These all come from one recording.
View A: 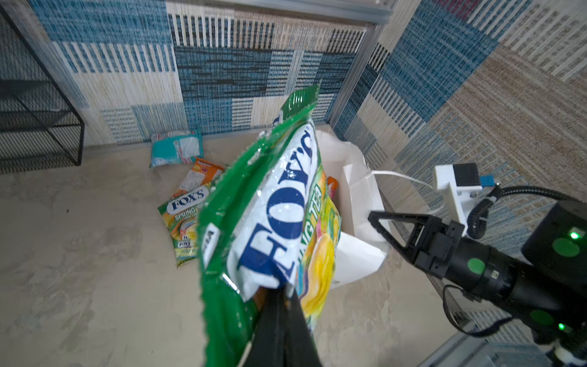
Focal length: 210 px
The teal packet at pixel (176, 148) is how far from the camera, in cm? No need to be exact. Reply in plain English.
In camera coordinates, the teal packet at pixel (176, 148) has a depth of 57 cm.
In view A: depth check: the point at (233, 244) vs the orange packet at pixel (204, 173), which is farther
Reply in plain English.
Of the point at (233, 244) and the orange packet at pixel (204, 173), the one sitting further away is the orange packet at pixel (204, 173).
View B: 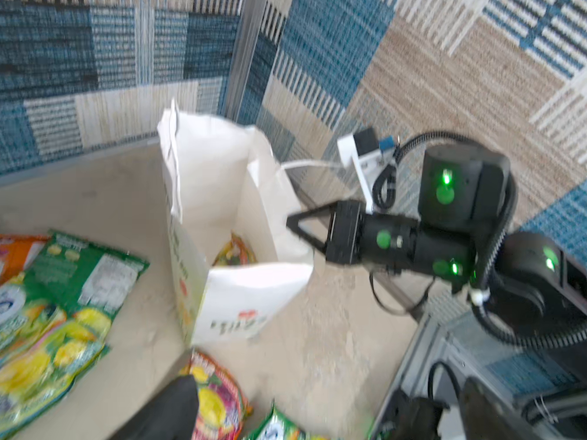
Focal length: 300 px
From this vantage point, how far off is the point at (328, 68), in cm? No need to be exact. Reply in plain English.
From the lens, the point at (328, 68) is about 64 cm away.
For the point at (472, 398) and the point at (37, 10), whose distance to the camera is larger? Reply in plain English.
Checking the point at (472, 398) against the point at (37, 10), the farther from the camera turns out to be the point at (37, 10).
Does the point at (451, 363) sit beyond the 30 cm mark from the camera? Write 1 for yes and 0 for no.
1
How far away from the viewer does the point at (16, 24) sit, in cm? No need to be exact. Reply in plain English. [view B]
The picture puts the point at (16, 24) at a depth of 46 cm.
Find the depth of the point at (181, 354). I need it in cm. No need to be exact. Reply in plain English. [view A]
The point at (181, 354) sits 38 cm from the camera.
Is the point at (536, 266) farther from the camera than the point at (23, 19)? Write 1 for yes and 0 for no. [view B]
0
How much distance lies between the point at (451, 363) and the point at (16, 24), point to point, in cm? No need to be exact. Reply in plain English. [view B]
The direct distance between the point at (451, 363) and the point at (16, 24) works out to 96 cm.
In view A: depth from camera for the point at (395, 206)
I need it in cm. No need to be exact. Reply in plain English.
The point at (395, 206) sits 71 cm from the camera.
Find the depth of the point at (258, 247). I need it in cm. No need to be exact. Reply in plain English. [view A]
The point at (258, 247) lies at roughly 8 cm from the camera.
